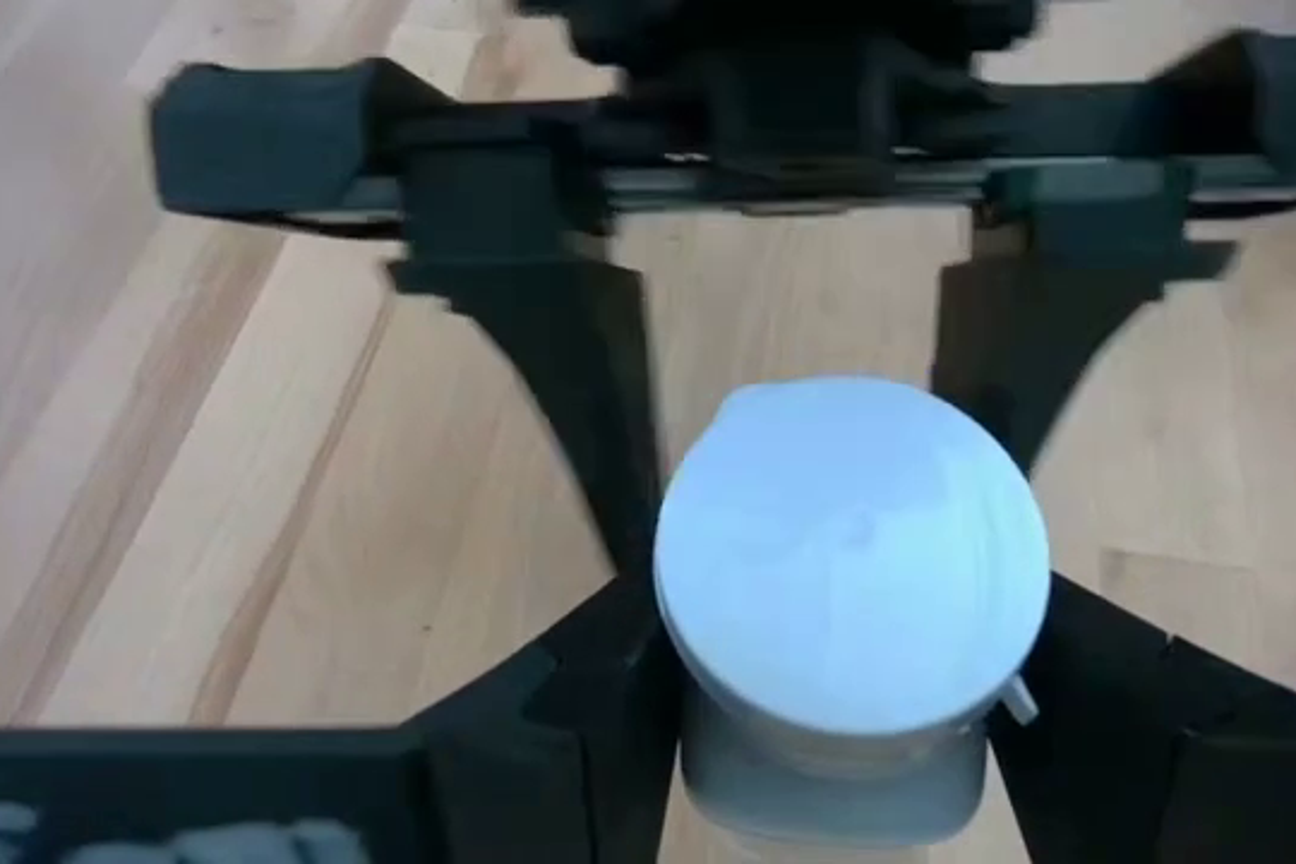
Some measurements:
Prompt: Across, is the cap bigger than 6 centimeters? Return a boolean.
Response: false

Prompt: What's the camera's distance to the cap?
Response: approximately 7.6 centimeters

